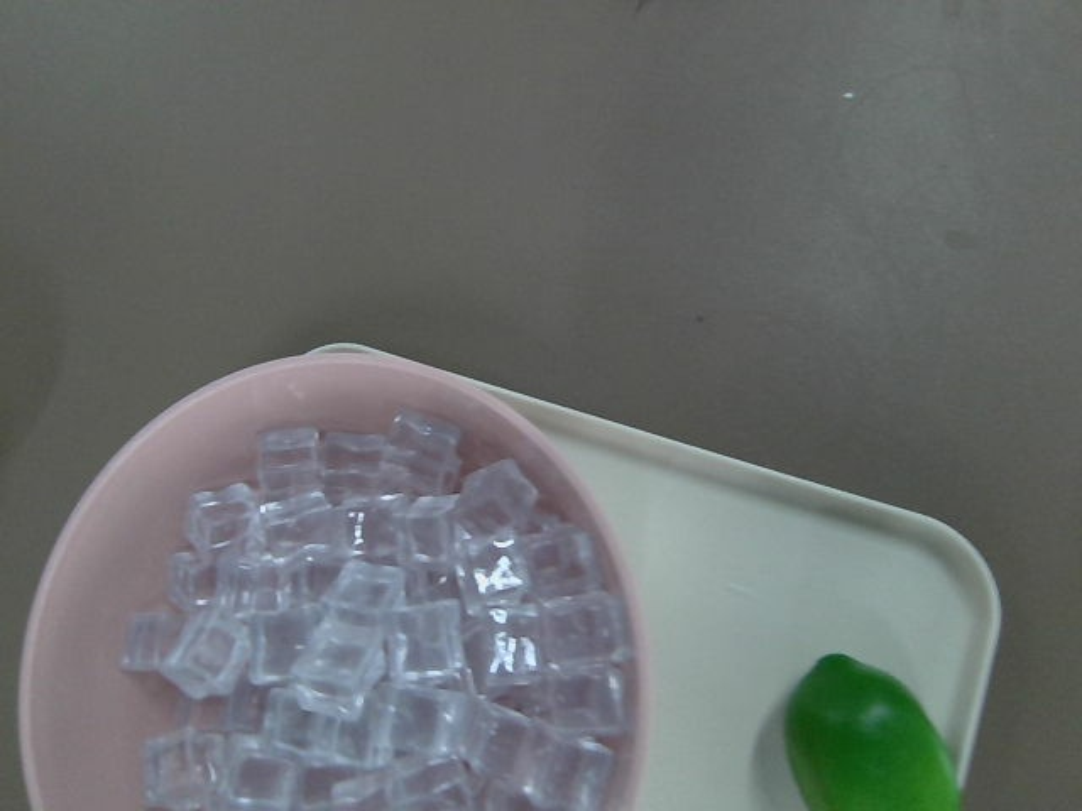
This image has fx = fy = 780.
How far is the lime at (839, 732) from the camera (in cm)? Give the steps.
True size: about 5.0 cm
Endpoints: (783, 732), (939, 732)
Apparent size = 939 - 783 = 156 px
Distance = focal length * true size / apparent size = 780 * 5.0 / 156 = 25.0 cm
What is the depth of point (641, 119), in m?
0.361
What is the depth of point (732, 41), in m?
0.362
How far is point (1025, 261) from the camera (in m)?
0.324
